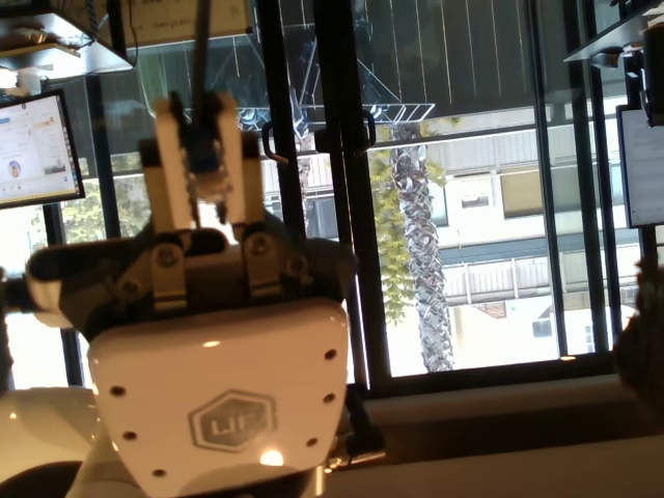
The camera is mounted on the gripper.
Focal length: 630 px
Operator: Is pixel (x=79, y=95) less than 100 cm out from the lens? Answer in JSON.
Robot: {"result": false}
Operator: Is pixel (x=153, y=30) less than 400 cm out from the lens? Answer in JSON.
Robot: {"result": true}
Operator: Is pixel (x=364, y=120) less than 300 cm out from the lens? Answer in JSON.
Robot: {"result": true}
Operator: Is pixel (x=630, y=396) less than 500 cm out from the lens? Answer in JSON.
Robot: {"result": true}
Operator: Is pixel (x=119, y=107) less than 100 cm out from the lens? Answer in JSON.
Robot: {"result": false}
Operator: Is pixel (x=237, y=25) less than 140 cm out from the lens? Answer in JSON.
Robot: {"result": false}
